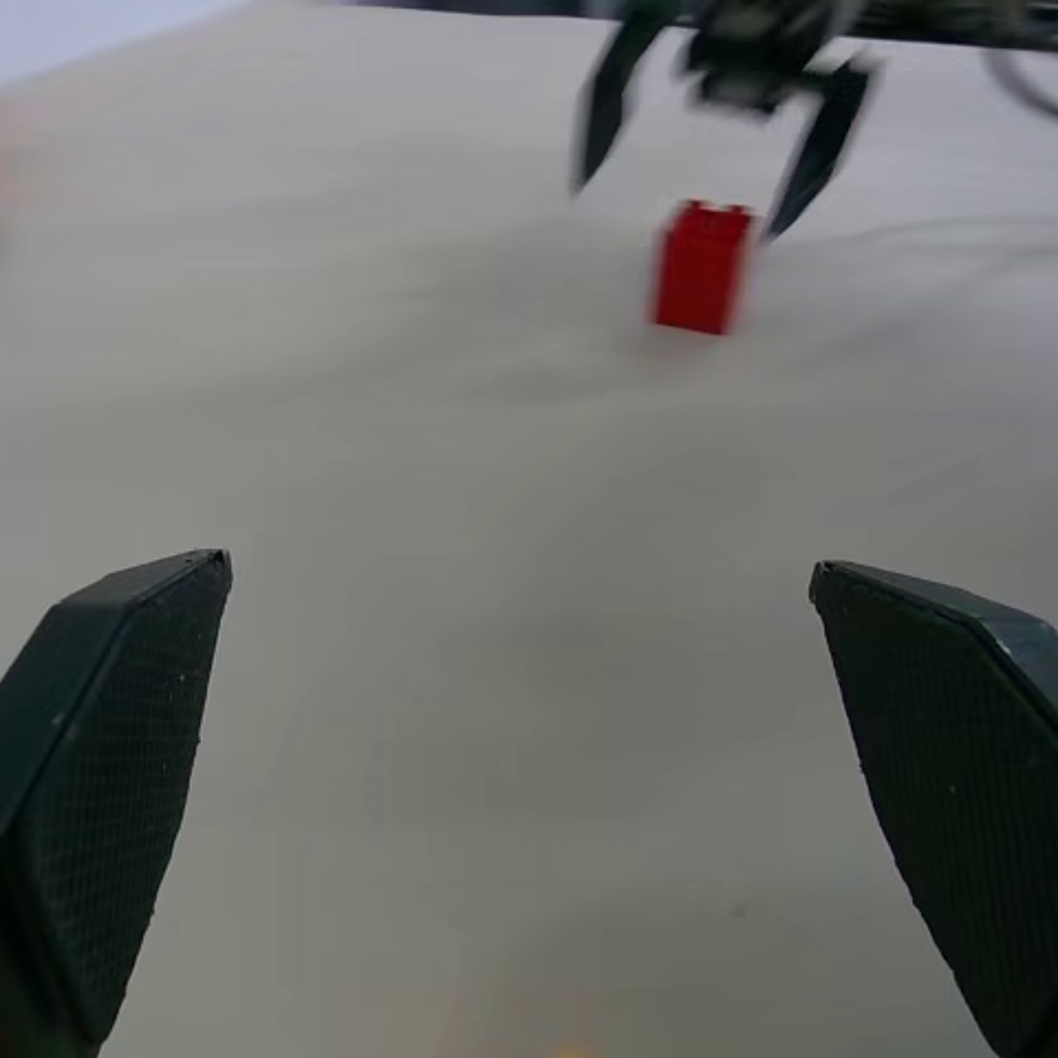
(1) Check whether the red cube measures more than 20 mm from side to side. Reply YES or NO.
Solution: YES
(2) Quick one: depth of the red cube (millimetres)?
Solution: 329 mm
